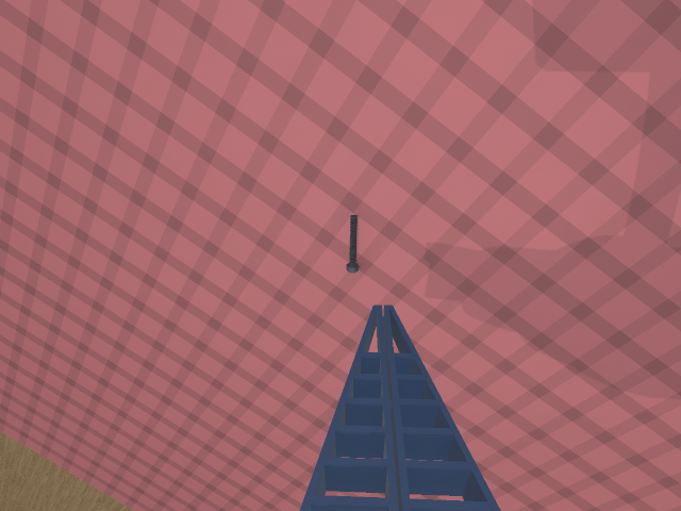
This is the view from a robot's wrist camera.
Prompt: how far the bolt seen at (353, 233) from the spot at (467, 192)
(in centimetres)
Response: About 6.1 centimetres.

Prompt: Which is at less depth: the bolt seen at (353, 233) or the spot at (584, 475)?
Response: The bolt seen at (353, 233).

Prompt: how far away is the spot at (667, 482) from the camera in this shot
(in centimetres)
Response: About 23.2 centimetres.

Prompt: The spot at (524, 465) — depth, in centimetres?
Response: About 25.2 centimetres.

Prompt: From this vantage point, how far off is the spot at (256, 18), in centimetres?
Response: About 16.7 centimetres.

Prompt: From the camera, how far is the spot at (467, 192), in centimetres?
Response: About 18.1 centimetres.

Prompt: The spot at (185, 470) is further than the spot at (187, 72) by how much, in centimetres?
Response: About 16.4 centimetres.

